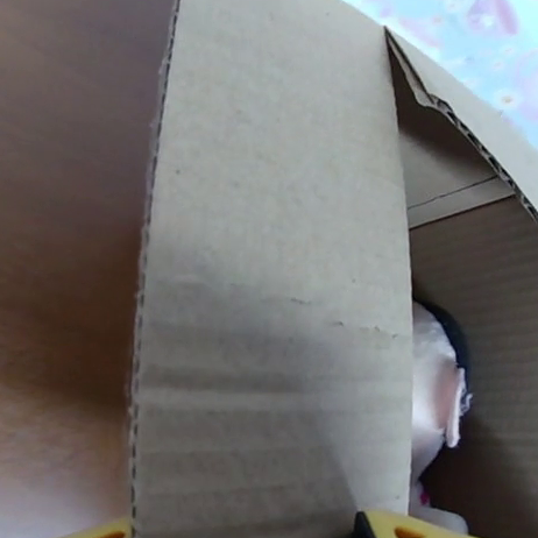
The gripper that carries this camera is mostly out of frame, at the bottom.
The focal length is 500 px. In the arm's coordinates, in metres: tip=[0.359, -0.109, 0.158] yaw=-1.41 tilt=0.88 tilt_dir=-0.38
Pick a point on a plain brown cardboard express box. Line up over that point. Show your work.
Plain brown cardboard express box: pixel (323, 176)
Going straight down, the gripper lands at: (274, 525)
Error right in the picture ≈ 0.005 m
Error up in the picture ≈ 0.071 m
Picture right, in the arm's axes = (cos(yaw), sin(yaw)) = (cos(-1.41), sin(-1.41)) = (0.160, -0.987)
Picture up, in the arm's axes = (-sin(yaw), cos(yaw)) = (0.987, 0.160)
Move = error right × picture right + error up × picture up = 0.005 × (0.160, -0.987) + 0.071 × (0.987, 0.160) = (0.071, 0.006) m
New position = tip + move = (0.359, -0.109) + (0.071, 0.006) = (0.430, -0.103) m
Distance to move = √(0.071² + 0.006²) = 0.071 m
Lined up to begin with (within 0.02 m)? 0.071 ≥ 0.02, so no
